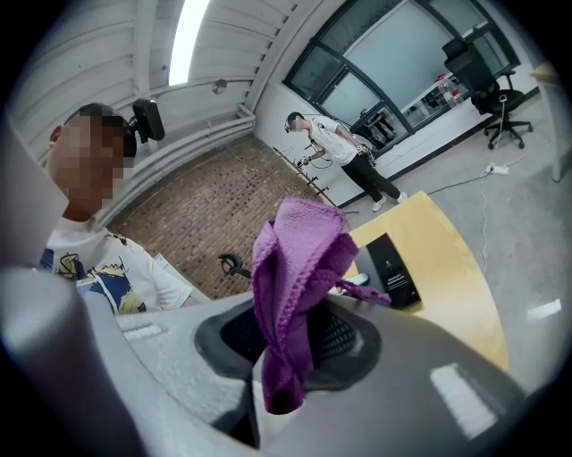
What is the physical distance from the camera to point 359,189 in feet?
7.383

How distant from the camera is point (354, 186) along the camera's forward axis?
2259 mm

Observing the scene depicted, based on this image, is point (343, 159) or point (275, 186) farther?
point (275, 186)

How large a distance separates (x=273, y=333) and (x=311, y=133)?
6.046 feet

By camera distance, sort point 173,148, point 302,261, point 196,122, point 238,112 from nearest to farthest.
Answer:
point 302,261, point 173,148, point 196,122, point 238,112

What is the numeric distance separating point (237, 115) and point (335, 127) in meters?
2.018

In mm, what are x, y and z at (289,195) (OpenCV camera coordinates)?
(-19, -580, 2406)

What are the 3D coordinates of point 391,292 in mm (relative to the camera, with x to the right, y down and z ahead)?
(229, 148, 245)

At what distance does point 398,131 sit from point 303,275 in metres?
2.668

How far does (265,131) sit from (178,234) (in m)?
2.373

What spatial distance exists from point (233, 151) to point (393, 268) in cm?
262.9

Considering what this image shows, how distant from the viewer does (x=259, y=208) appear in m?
2.007

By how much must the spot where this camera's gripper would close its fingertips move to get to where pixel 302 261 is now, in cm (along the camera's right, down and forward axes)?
(1.3, -3.6, -4.1)

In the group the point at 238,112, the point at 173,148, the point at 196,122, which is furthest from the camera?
the point at 238,112

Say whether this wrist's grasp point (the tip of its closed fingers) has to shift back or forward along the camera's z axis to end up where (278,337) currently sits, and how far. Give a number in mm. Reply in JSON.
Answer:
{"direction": "back", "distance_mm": 44}

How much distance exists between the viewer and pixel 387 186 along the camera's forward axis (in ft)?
4.773

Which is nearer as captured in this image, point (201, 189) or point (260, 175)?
point (201, 189)

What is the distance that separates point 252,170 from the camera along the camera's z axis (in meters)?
2.166

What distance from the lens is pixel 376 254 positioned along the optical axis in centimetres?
31.6

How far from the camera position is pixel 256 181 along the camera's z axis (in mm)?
2137

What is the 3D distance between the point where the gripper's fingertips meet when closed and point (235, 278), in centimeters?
166.5

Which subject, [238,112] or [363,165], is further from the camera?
[238,112]

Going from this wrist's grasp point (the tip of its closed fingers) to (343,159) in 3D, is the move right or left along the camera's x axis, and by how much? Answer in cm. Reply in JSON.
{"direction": "right", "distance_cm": 64.0}

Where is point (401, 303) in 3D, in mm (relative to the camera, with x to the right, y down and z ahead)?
(239, 163, 218)

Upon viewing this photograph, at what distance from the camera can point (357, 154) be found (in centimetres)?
137.8

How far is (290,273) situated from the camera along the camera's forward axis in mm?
65

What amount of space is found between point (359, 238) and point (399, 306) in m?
0.372
